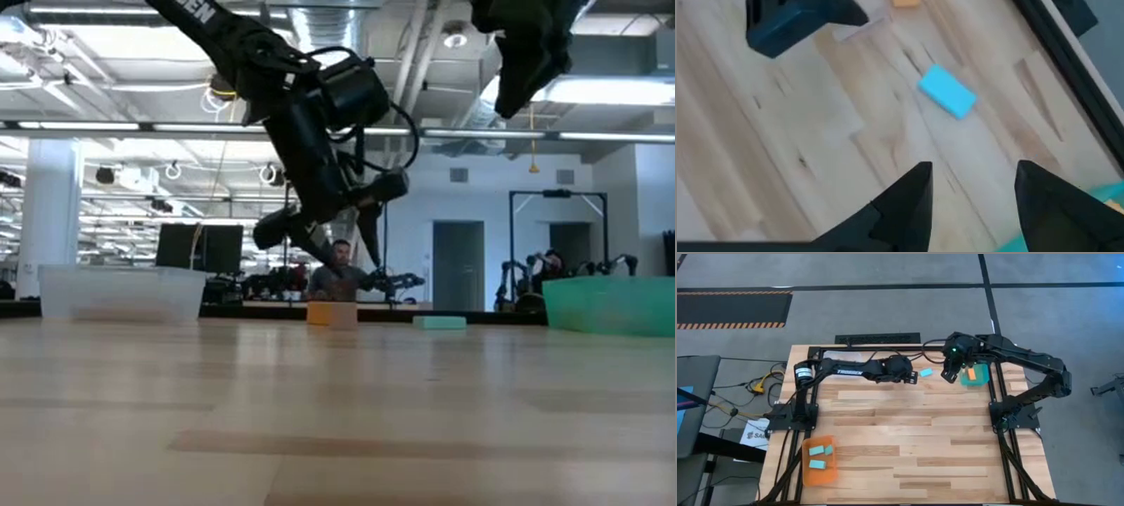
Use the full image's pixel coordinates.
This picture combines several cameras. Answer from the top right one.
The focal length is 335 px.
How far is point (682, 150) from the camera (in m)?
0.32
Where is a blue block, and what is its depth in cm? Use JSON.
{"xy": [947, 91], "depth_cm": 36.2}
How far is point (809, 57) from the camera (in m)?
0.36
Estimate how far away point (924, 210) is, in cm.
8.5
